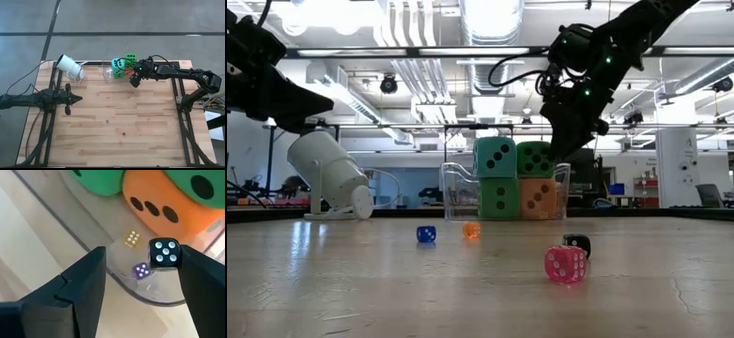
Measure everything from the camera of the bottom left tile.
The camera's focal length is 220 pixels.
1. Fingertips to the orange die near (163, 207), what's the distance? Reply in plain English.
From the fingertips, the distance to the orange die near (163, 207) comes to 0.076 m.
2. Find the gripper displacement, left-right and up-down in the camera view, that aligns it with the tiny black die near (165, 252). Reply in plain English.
The horizontal and vertical correction to target the tiny black die near (165, 252) is 0.009 m to the right and 0.005 m up.
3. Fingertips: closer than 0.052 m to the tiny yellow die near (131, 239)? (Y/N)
N
